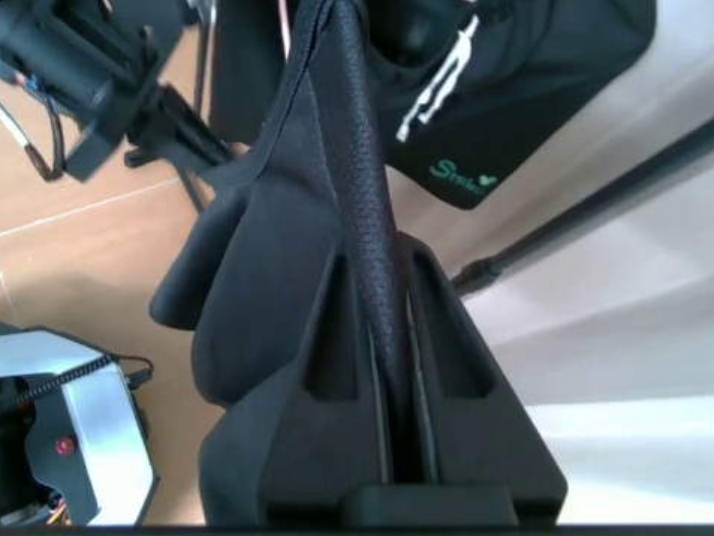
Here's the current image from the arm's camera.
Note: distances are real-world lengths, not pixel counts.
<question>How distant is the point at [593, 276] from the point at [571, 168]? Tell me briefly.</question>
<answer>Roughly 16.7 cm in a straight line.</answer>
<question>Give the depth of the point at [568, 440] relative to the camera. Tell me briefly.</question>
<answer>Close to 90.8 cm.</answer>
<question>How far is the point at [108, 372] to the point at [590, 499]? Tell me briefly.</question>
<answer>About 93.8 cm, straight-line.</answer>
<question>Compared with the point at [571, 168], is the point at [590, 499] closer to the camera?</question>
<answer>no</answer>
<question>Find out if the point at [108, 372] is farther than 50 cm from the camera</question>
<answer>yes</answer>
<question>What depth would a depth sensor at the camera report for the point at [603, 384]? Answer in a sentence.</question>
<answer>The depth is 77.1 cm.</answer>
